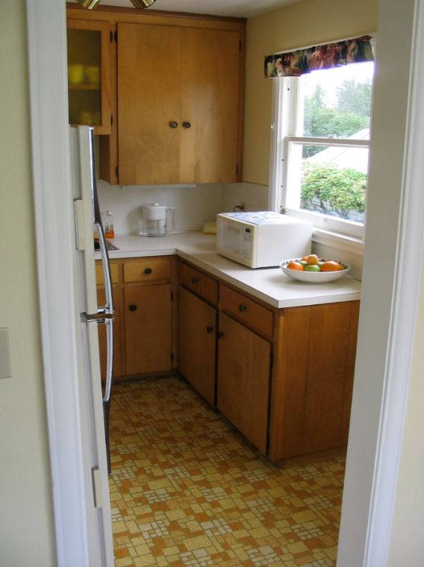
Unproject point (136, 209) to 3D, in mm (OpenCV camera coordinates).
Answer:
(-516, -505, 4367)

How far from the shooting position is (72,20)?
144 inches

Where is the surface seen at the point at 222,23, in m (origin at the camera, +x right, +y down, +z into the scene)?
(0.07, -1.62, 4.00)

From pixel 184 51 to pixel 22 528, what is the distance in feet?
10.4

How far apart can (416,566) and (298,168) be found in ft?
7.63

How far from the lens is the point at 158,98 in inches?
156

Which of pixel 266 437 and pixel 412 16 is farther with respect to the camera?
pixel 266 437

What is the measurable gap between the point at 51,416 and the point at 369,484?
989 millimetres

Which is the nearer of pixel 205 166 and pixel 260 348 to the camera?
pixel 260 348

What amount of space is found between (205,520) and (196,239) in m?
2.01

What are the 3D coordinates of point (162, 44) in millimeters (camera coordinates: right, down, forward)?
(-300, -1448, 3885)

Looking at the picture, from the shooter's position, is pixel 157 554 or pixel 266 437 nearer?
pixel 157 554

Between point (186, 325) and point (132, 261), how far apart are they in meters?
0.52

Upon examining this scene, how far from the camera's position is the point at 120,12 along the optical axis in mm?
3750

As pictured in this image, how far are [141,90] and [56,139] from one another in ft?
8.87

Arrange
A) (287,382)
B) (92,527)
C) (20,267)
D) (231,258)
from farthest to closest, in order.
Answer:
1. (231,258)
2. (287,382)
3. (92,527)
4. (20,267)

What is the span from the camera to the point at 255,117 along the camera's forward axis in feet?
13.3

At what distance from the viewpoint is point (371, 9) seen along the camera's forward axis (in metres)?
2.96

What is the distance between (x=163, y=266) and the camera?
3.95 metres

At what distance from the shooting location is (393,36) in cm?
167

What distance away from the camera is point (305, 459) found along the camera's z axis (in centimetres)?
321

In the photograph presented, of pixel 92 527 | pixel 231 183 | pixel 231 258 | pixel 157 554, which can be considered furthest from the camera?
pixel 231 183

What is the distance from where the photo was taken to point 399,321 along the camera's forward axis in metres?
1.77
